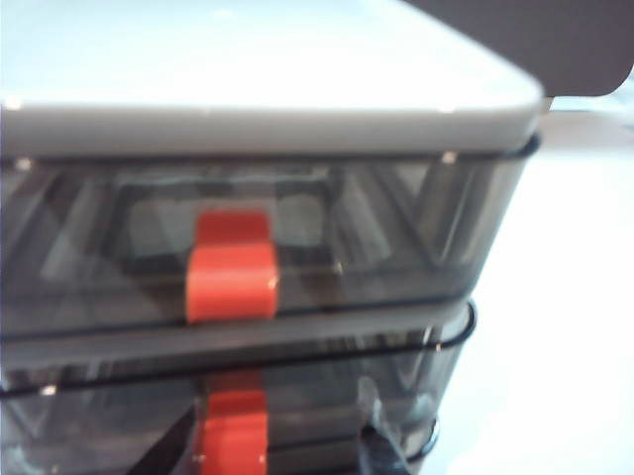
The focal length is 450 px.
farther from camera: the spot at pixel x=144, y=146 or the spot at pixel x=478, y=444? spot at pixel x=478, y=444
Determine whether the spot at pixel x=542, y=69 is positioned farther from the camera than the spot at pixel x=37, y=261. Yes.
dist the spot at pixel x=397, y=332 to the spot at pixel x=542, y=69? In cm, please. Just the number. 50.6
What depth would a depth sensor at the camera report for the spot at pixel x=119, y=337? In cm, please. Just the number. 9.7
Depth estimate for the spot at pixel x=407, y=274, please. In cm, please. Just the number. 10.6
